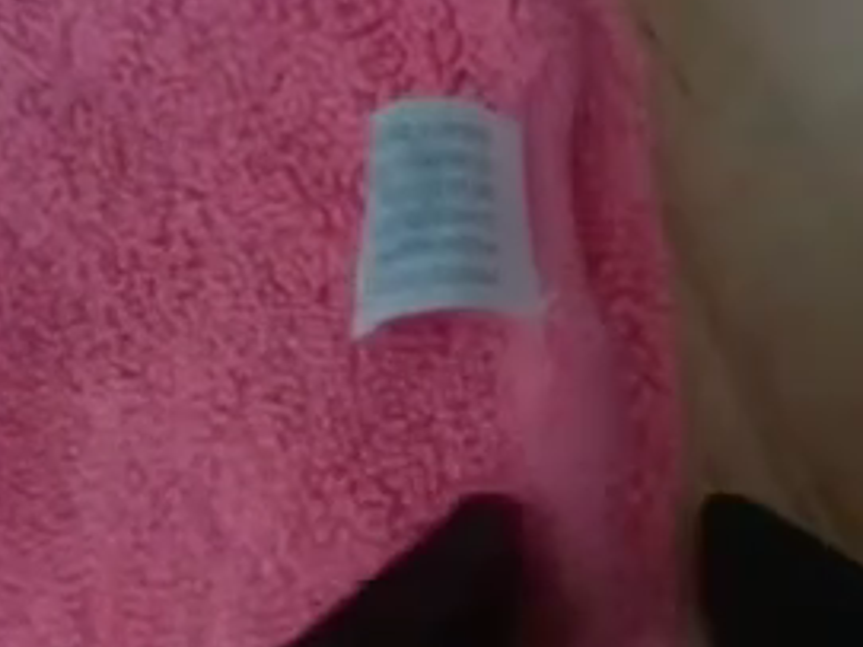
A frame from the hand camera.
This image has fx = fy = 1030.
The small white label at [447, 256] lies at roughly 10cm from the camera.
